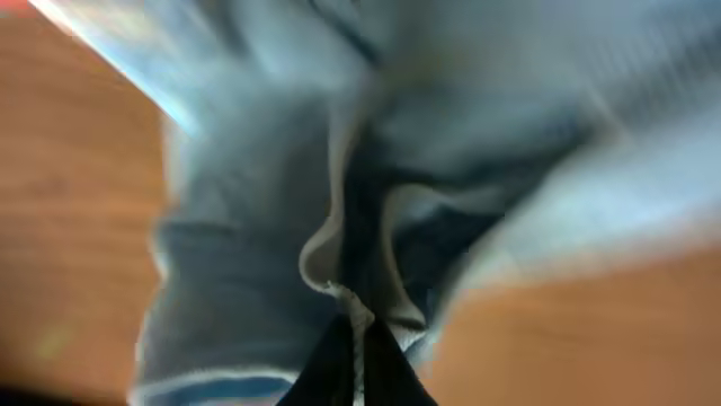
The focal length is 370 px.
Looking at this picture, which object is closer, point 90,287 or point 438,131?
point 438,131

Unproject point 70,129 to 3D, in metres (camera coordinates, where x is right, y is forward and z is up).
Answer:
(-0.125, 0.158, 0.031)

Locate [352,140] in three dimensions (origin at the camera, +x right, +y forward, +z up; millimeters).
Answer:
(-2, 137, 23)

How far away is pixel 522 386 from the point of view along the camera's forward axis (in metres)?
0.205

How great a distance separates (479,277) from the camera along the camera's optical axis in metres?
0.166

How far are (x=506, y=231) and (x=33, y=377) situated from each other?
34.1cm

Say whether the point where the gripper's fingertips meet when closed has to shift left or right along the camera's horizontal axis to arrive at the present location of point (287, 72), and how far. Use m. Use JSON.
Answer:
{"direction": "left", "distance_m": 0.024}

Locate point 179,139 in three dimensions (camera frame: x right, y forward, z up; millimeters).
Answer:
(-73, 150, 26)

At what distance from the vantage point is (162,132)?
0.499 feet

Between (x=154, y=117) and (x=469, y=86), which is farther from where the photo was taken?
(x=154, y=117)

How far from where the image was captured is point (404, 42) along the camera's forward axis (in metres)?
0.120

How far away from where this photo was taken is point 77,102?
150 mm

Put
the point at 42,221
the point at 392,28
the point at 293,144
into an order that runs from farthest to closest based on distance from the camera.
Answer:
the point at 42,221 → the point at 293,144 → the point at 392,28

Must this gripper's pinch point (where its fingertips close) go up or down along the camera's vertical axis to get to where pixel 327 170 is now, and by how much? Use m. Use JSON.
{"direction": "up", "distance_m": 0.047}

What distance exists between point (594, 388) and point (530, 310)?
0.072 m

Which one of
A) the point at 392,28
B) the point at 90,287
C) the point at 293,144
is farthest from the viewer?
the point at 90,287

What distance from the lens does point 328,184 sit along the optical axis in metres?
0.143

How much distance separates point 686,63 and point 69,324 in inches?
12.92

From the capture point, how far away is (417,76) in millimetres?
125

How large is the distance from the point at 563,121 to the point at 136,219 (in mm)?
190

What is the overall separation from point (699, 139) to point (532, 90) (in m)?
0.057

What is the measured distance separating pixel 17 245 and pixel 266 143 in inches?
6.60

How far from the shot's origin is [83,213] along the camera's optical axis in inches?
7.13

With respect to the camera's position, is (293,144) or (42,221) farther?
(42,221)

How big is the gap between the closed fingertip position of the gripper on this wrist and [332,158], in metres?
0.069

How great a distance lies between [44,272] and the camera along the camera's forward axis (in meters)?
0.207

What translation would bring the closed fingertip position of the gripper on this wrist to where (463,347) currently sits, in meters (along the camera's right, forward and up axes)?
(0.057, 0.100, -0.044)
